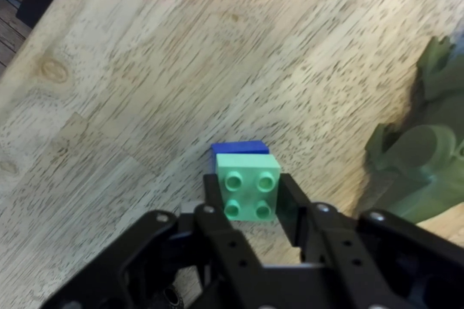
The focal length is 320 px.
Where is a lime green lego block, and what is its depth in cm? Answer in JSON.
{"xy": [251, 195], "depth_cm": 16.2}
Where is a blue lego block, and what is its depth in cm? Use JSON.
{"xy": [240, 147], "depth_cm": 18.4}
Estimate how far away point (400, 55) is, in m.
0.181
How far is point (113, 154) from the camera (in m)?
0.192
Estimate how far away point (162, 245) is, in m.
0.111
